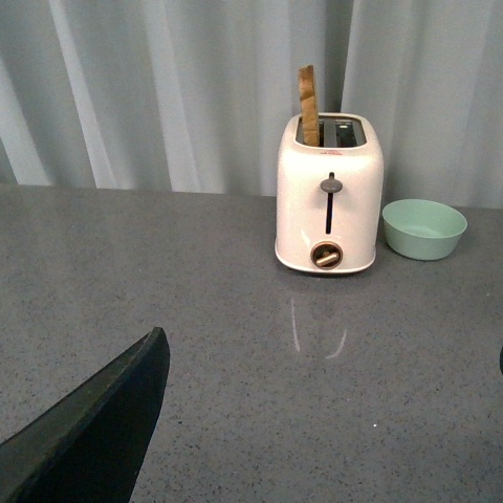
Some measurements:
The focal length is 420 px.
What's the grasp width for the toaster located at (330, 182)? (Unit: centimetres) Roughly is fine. around 12 centimetres
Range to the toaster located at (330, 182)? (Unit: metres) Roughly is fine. around 0.46 metres
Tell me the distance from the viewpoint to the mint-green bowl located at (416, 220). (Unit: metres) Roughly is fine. around 0.67 metres
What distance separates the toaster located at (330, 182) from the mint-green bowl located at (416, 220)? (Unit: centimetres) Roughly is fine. around 26 centimetres
